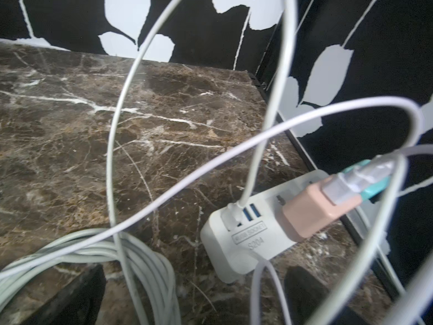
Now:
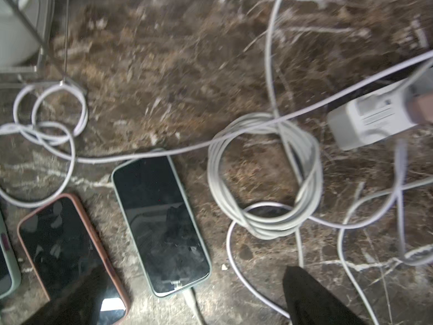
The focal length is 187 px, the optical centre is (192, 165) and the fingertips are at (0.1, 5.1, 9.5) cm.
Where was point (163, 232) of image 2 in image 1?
out of view
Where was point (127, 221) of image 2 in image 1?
out of view
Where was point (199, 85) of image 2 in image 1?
[24, 190]
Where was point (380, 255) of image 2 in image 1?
out of view
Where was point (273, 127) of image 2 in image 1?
[112, 250]
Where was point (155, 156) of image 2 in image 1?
out of view
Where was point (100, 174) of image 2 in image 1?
out of view
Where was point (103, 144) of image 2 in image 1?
out of view
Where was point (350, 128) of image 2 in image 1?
[220, 248]
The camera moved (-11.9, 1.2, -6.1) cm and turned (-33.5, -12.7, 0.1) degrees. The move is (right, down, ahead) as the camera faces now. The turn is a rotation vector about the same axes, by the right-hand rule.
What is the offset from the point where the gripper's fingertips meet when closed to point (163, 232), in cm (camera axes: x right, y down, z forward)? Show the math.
In image 1: out of view, so can't triangulate
Depth by eye ≈ 21.4 cm
Right of the camera ≈ -3.3 cm
Down from the camera ≈ 7.1 cm
From the fingertips = (right, down, depth) - fingertips = (-3.3, 7.1, 21.4) - (0.1, 5.1, 9.5) = (-3.4, 2.0, 11.9) cm
Between the fingers? no
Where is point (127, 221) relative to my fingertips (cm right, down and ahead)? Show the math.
In image 1: out of view, so can't triangulate
Depth by eye ≈ 21.7 cm
Right of the camera ≈ -7.5 cm
Down from the camera ≈ 6.1 cm
From the fingertips = (right, down, depth) - fingertips = (-7.5, 6.1, 21.7) - (0.1, 5.1, 9.5) = (-7.6, 1.0, 12.2) cm
Between the fingers? no
